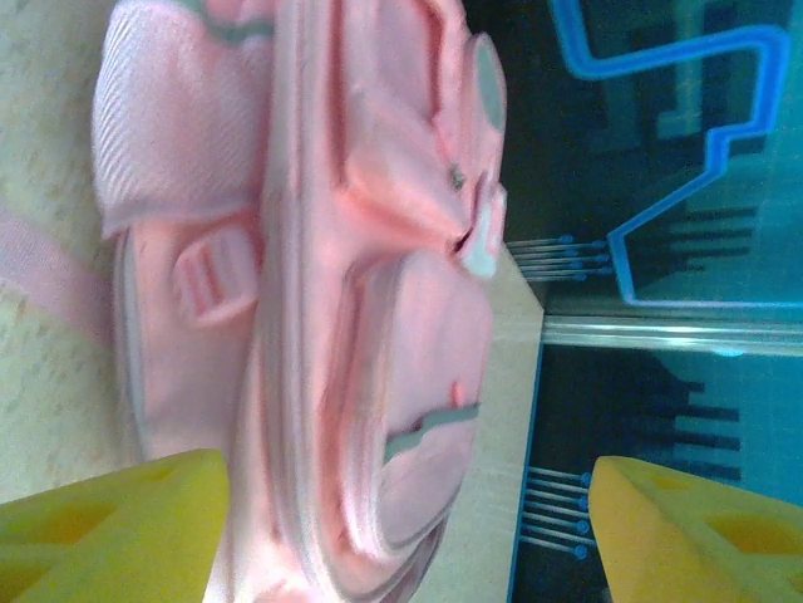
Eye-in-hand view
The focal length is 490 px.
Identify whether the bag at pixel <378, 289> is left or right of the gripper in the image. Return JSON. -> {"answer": "left"}
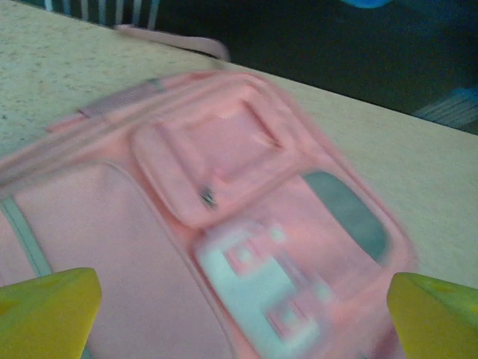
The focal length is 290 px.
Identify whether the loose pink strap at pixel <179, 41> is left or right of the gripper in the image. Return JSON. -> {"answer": "left"}
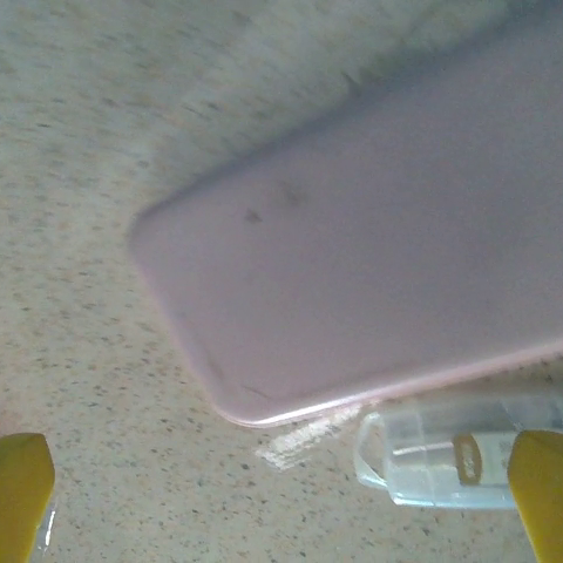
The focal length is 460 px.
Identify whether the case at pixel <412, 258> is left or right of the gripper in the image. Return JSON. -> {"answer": "right"}
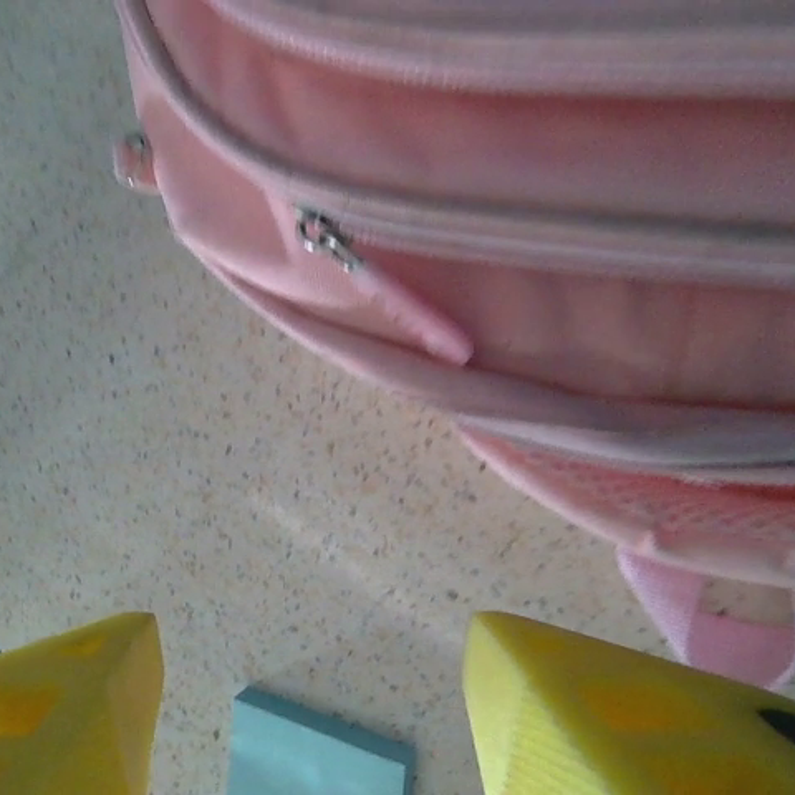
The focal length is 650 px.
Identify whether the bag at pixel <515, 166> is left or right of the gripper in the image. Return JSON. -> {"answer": "right"}
